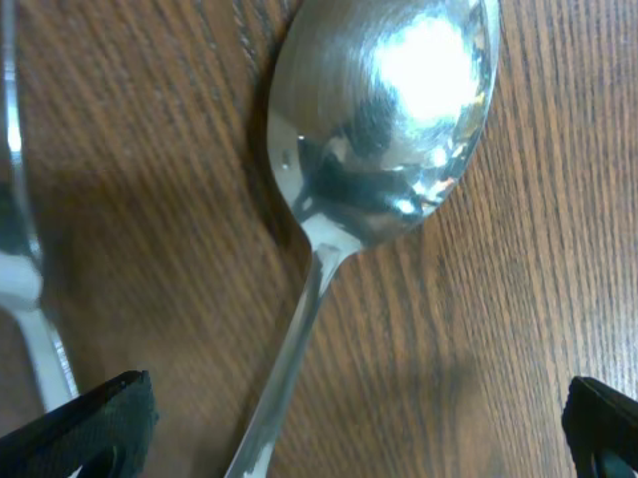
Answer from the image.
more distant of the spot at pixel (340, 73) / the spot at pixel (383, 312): the spot at pixel (383, 312)
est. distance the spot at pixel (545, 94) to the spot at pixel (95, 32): 9.4 centimetres
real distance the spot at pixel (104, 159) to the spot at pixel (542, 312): 11.5 centimetres
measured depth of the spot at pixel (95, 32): 9.0 centimetres
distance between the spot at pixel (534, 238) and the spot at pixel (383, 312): 4.3 centimetres
